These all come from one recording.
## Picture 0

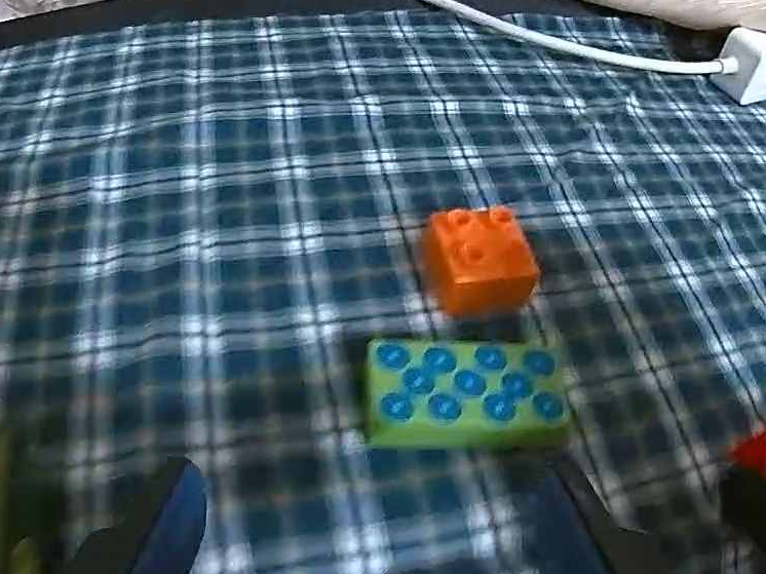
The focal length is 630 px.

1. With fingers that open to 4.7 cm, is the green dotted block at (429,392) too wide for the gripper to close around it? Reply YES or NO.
NO
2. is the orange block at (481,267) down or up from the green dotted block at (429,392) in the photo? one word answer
up
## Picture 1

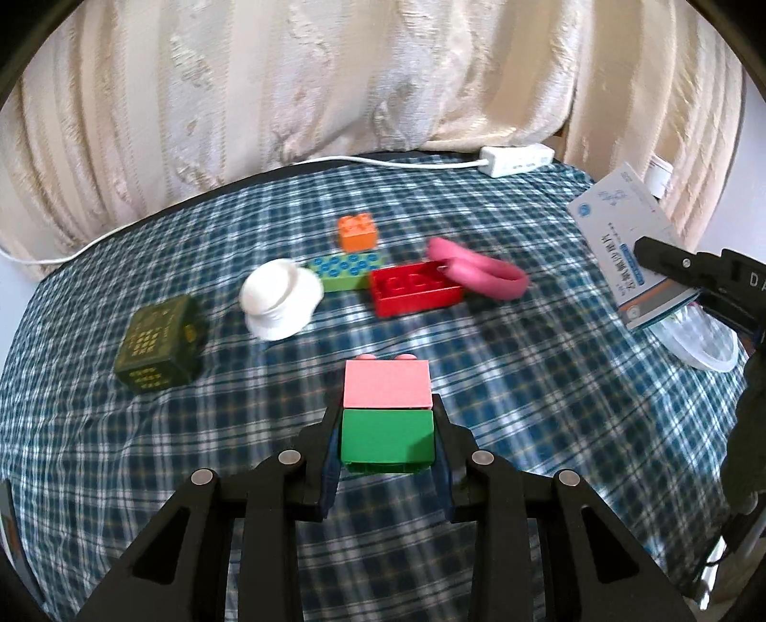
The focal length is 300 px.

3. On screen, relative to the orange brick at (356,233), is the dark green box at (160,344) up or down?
down
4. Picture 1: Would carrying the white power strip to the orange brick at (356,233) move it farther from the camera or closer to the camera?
closer
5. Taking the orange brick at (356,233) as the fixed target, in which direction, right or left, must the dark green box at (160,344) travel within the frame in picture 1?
right
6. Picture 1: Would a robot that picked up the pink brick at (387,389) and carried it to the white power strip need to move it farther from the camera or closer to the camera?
farther
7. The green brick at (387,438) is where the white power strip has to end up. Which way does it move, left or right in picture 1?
left
